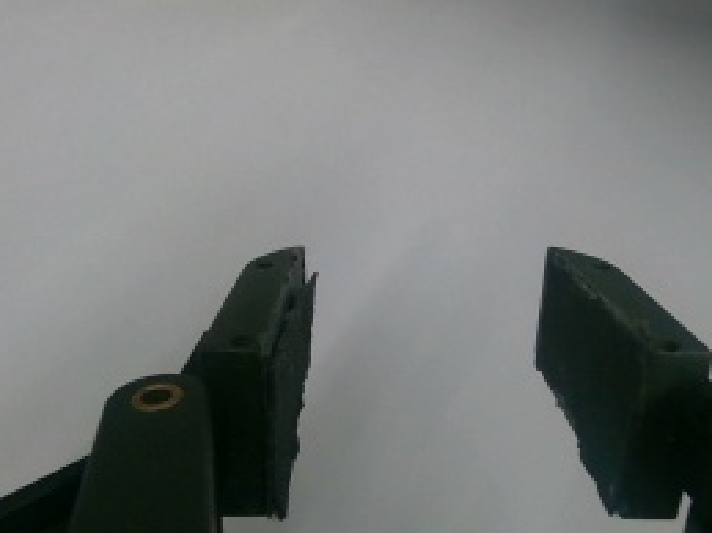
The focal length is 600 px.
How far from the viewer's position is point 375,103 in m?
0.25

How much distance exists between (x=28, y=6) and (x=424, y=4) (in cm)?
17.7

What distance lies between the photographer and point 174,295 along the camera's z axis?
0.20m

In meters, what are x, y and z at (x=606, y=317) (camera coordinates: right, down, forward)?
(0.035, 0.007, 0.081)

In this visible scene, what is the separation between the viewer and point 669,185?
24.4cm

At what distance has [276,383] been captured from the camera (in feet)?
0.26

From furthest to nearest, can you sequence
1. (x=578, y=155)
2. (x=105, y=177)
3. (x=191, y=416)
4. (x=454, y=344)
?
(x=578, y=155) → (x=105, y=177) → (x=454, y=344) → (x=191, y=416)

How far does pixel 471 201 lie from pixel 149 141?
127 millimetres

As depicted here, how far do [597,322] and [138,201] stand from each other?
18.0cm

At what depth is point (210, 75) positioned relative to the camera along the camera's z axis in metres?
0.25

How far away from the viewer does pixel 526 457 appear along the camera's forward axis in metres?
0.19

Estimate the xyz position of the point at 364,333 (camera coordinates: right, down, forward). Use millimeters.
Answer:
(3, 23, 203)

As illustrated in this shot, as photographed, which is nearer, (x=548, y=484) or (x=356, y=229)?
(x=548, y=484)

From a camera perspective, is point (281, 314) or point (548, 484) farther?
point (548, 484)

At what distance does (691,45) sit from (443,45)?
4.95 inches

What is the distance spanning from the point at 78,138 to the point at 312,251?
0.333 feet

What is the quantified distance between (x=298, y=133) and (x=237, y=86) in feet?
0.11

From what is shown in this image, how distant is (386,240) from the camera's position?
0.22m

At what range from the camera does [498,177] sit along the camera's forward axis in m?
0.24

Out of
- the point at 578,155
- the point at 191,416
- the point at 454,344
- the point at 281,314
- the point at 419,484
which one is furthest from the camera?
the point at 578,155

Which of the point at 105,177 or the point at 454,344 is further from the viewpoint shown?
the point at 105,177

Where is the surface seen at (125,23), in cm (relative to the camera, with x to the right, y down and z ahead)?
(-10.1, -10.6, 26.1)

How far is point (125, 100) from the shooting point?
0.24 meters
